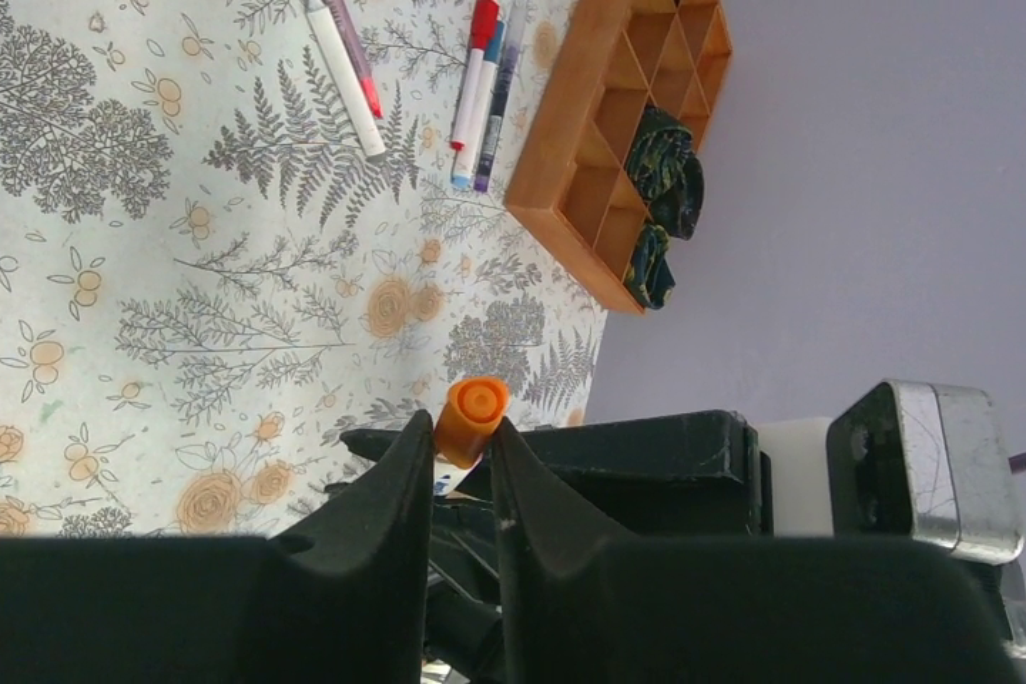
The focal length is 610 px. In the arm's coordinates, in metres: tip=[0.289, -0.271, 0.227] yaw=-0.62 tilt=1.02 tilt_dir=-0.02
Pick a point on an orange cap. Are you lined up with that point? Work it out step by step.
Orange cap: at (478, 395)
Going straight down, the gripper lands at: (74, 281)
Error right in the picture ≈ -0.012 m, after correcting for the viewing angle (in raw pixels, the point is right of the landing spot)
Error up in the picture ≈ 0.017 m, after correcting for the viewing angle (in raw pixels, the point is below the landing spot)
Picture right, in the arm's axes = (cos(yaw), sin(yaw)) = (cos(-0.62), sin(-0.62)) = (0.814, -0.581)
Picture up, in the arm's axes = (-sin(yaw), cos(yaw)) = (0.581, 0.814)
Move = error right × picture right + error up × picture up = -0.012 × (0.814, -0.581) + 0.017 × (0.581, 0.814) = (0.000, 0.021) m
New position = tip + move = (0.289, -0.271) + (0.000, 0.021) = (0.289, -0.250) m
Length of the move = √(0.000² + 0.021²) = 0.021 m
Lined up (within 0.02 m)? 0.021 ≥ 0.02, so no
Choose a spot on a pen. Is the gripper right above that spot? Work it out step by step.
Pen: at (510, 49)
Going straight down, the gripper lands at: (74, 281)
Error right in the picture ≈ 0.331 m
Error up in the picture ≈ 0.116 m
Picture right, in the arm's axes = (cos(yaw), sin(yaw)) = (cos(-0.62), sin(-0.62)) = (0.814, -0.581)
Picture up, in the arm's axes = (-sin(yaw), cos(yaw)) = (0.581, 0.814)
Move = error right × picture right + error up × picture up = 0.331 × (0.814, -0.581) + 0.116 × (0.581, 0.814) = (0.337, -0.098) m
New position = tip + move = (0.289, -0.271) + (0.337, -0.098) = (0.626, -0.369) m
Length of the move = √(0.337² + (-0.098)²) = 0.351 m
Lined up (within 0.02 m)? 0.351 ≥ 0.02, so no
